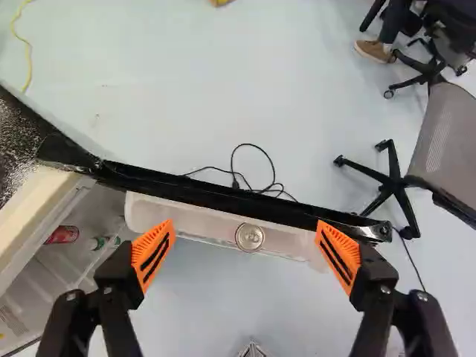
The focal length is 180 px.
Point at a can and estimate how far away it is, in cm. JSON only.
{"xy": [249, 236], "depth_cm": 32.4}
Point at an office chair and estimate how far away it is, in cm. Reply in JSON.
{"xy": [394, 182], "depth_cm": 98.6}
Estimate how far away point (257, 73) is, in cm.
133.0
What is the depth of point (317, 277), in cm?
100.1
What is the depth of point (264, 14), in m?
1.488
